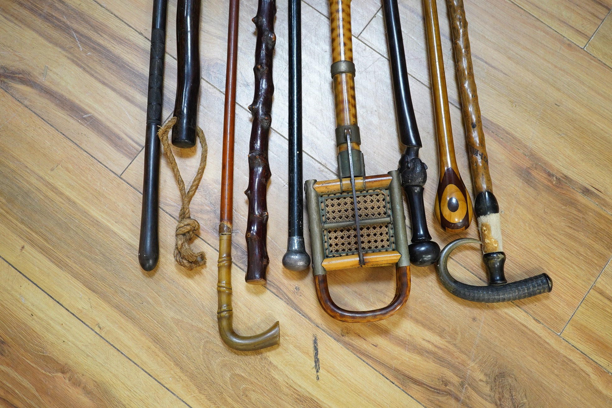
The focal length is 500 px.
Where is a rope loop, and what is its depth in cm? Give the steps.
Position in the image: (185, 197)
Opposite edges: (174, 116), (190, 269)
Size in pixels = √((190 − 174)² + (269 − 116)²) = 154 px
True size ≈ 18.8 cm
Depth = focal length × true size ÷ size in pixels = 500 × 18.8 ÷ 154 = 61.0 cm
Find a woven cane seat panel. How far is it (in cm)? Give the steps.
Position in the image: (349, 233)
Opposite edges: (323, 230), (390, 216)
Size in pixels = √((390 − 323)² + (230 − 216)²) = 68 px
True size ≈ 7.9 cm
Depth = focal length × true size ÷ size in pixels = 500 × 7.9 ÷ 68 = 58.1 cm
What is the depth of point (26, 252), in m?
0.63
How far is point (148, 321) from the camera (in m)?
0.61
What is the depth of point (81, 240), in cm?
62.9
